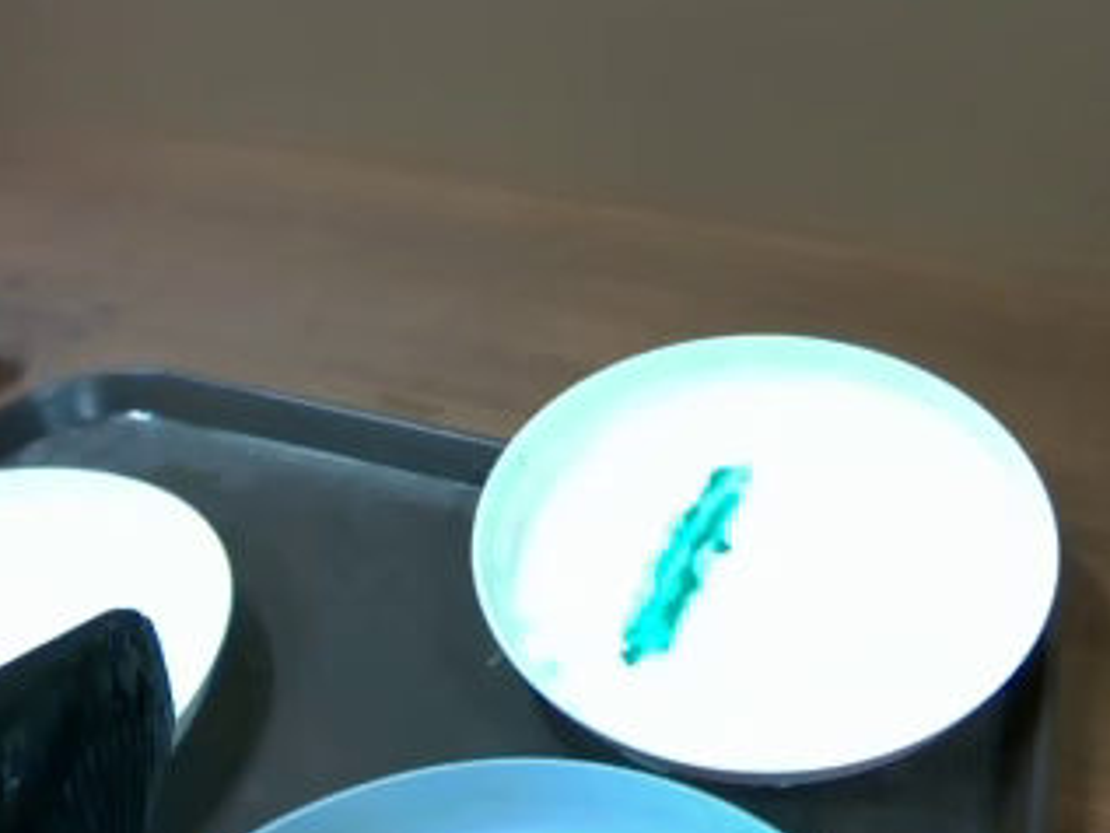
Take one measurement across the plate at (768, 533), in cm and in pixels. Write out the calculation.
Physical size ≈ 18.2 cm
Opposite edges: (474, 560), (1055, 560)
Size in pixels = 1055 - 474 = 581 px
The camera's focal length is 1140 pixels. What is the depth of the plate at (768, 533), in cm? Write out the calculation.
Depth = focal length · physical size / size in pixels = 1140 · 18.2 / 581 = 35.7 cm
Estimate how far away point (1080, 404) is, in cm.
49.9
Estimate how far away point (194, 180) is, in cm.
72.4
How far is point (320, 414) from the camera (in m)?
0.45
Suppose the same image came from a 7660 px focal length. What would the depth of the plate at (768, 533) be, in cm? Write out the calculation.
Depth = focal length · physical size / size in pixels = 7660 · 18.2 / 581 = 240.0 cm
